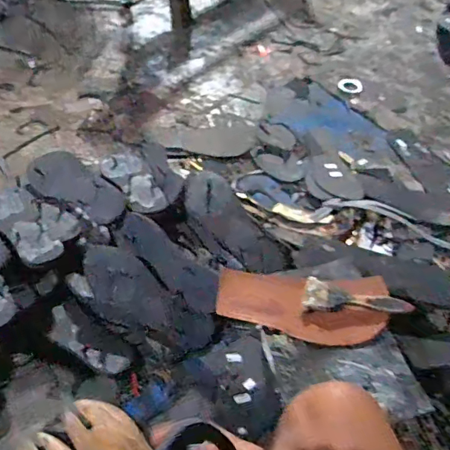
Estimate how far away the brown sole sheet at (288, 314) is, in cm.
70.6
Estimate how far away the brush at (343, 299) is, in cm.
68.0
